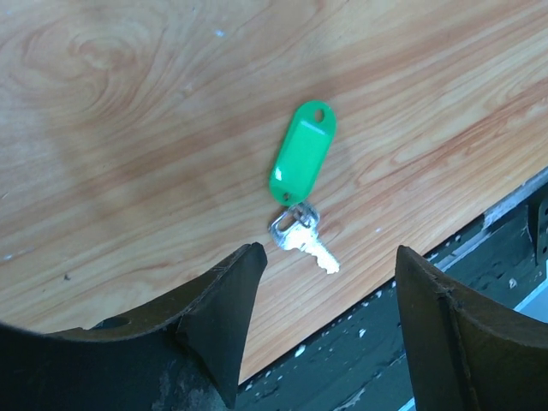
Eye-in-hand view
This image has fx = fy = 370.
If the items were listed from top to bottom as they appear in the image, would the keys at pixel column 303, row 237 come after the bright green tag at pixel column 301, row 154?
Yes
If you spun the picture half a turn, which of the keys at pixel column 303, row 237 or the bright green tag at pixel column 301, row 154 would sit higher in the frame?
The keys
